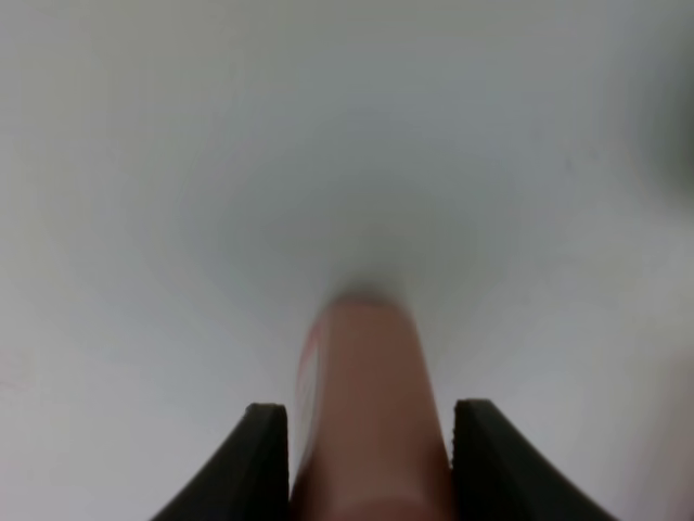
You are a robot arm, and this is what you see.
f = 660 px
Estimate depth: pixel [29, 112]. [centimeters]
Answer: The depth is 16.0 cm.
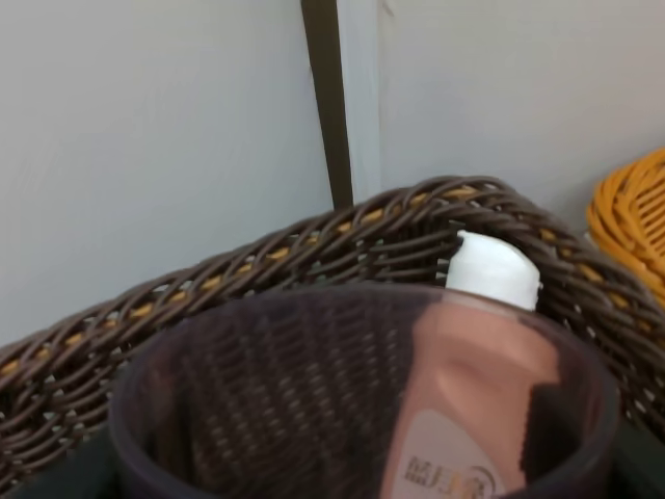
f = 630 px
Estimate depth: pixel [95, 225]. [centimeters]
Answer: The depth is 27.4 cm.
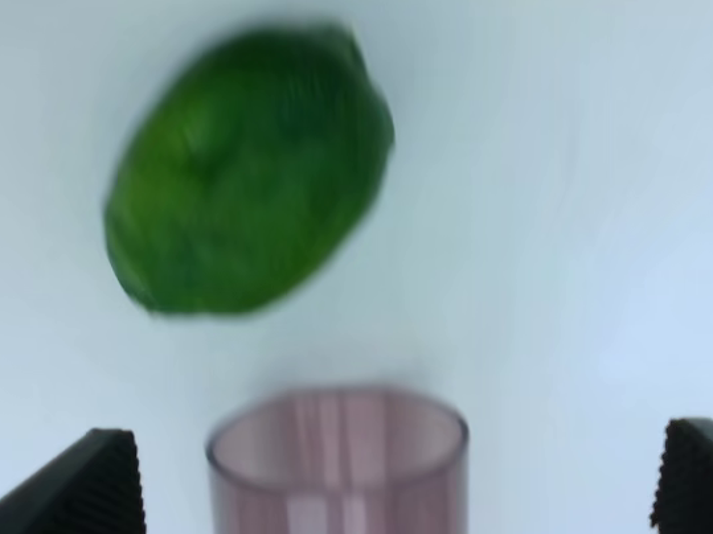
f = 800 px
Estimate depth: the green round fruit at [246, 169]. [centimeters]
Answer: The depth is 18.8 cm.
